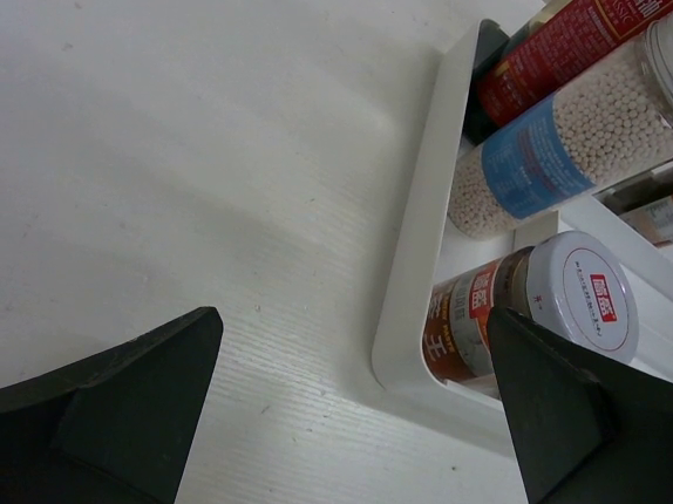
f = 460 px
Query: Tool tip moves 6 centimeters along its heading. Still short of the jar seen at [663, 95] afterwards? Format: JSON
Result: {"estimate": true}
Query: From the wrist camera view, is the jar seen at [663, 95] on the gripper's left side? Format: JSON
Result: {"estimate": false}
